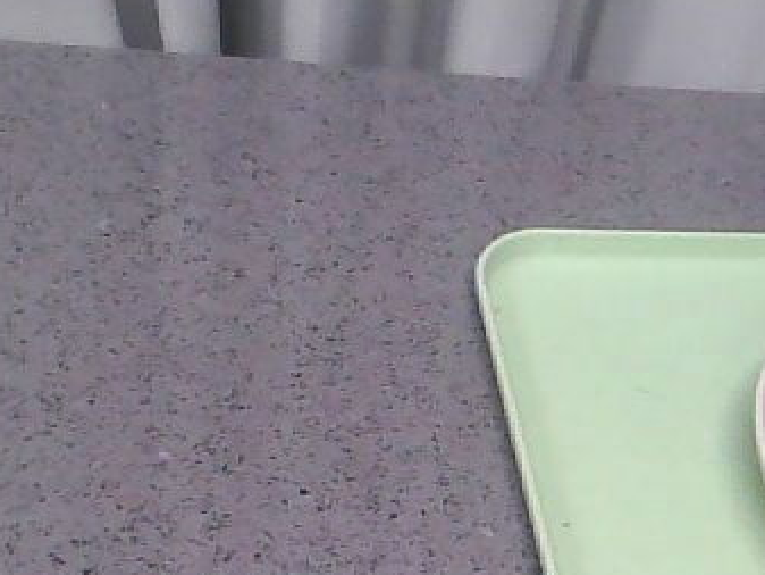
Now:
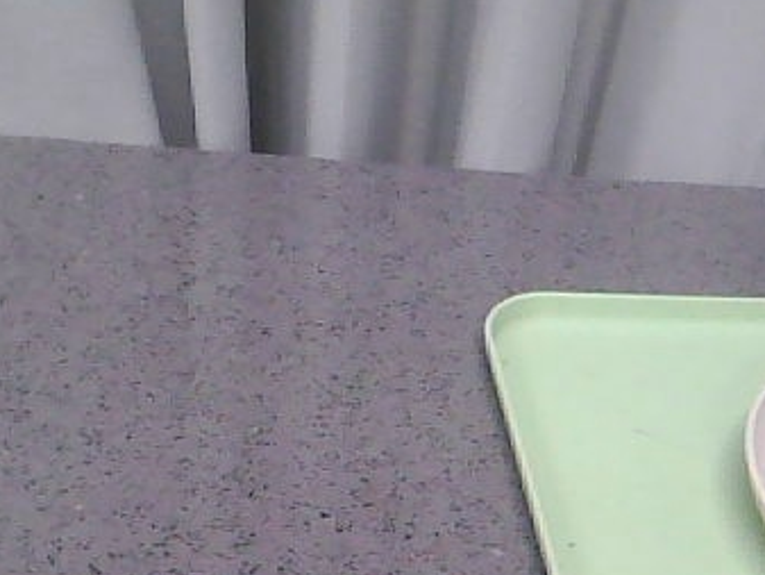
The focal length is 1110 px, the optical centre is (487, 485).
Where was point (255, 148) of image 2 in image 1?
[226, 50]
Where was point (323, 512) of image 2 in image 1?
[302, 488]
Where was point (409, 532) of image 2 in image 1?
[394, 511]
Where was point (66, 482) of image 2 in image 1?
[25, 457]
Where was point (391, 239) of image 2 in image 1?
[375, 161]
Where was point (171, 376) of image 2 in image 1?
[136, 328]
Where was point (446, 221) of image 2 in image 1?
[435, 138]
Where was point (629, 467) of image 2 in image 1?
[629, 431]
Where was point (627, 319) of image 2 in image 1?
[629, 257]
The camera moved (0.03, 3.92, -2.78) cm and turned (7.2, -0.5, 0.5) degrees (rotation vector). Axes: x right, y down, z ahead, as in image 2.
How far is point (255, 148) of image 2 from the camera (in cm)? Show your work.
Match in image 1: (226, 50)
Lens distortion: small
With the camera's turn undone = (226, 50) rotated by (-7.2, 0.5, -0.5) degrees = (243, 207)
Parallax in y = 207 - 148 = 59 px
Pixels from centre = 207 - 485 = -278 px
Depth = (focal length * move down - pixels from centre * move ahead) / parallax = (1110 * 3.92 - (-278) * (-2.78)) / 59 = (4351.2 - 772.84) / 59 = 3578.36 / 59 = 60.7 cm
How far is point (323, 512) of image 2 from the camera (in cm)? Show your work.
Match in image 1: (302, 488)
Lens distortion: small
With the camera's turn undone = (302, 488) rotated by (-7.2, 0.5, -0.5) degrees = (311, 630)
Parallax in y = 630 - 512 = 118 px
Pixels from centre = 630 - 485 = 145 px
Depth = (focal length * move down - pixels from centre * move ahead) / parallax = (1110 * 3.92 - 145 * (-2.78)) / 118 = (4351.2 - (-403.1)) / 118 = 4754.3 / 118 = 40.3 cm
